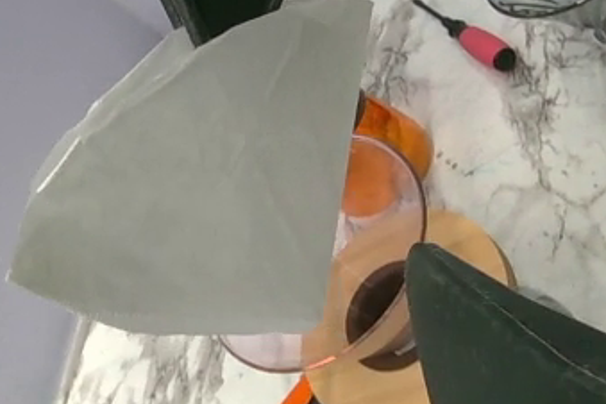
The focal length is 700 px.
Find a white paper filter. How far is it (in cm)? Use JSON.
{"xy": [181, 215], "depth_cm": 19.5}
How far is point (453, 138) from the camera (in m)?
0.535
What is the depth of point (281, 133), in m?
0.205
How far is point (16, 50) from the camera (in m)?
0.856
